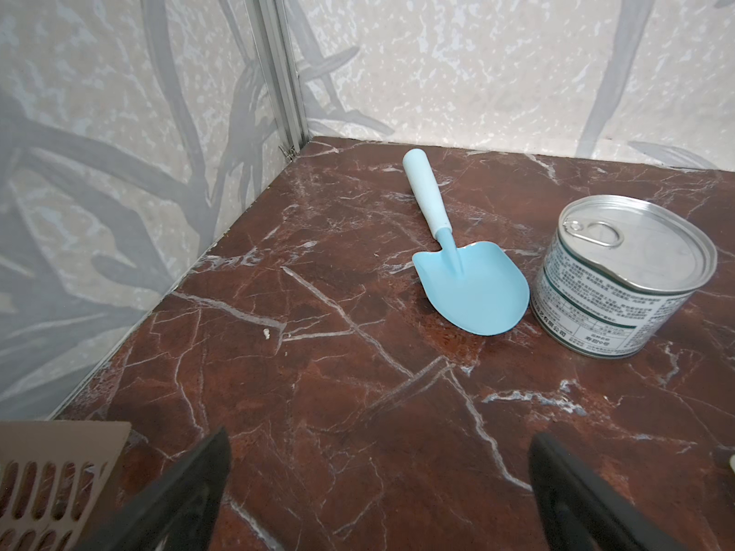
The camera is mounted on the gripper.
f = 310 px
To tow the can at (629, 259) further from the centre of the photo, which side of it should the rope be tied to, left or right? right
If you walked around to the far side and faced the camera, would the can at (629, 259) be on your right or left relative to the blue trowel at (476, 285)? left
